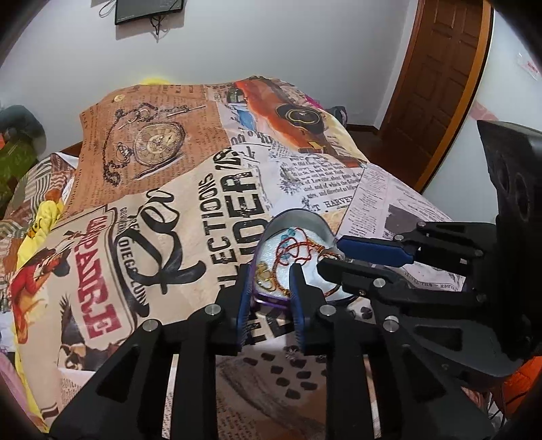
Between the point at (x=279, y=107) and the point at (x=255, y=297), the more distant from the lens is the point at (x=279, y=107).
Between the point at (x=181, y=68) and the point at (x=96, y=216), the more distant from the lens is the point at (x=181, y=68).
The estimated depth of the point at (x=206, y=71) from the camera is 101.0 centimeters.
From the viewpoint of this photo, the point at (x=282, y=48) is 104.3 centimeters away.
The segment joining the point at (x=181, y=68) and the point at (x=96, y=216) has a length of 113.4 centimeters.
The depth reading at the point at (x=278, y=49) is 104.3 centimeters.
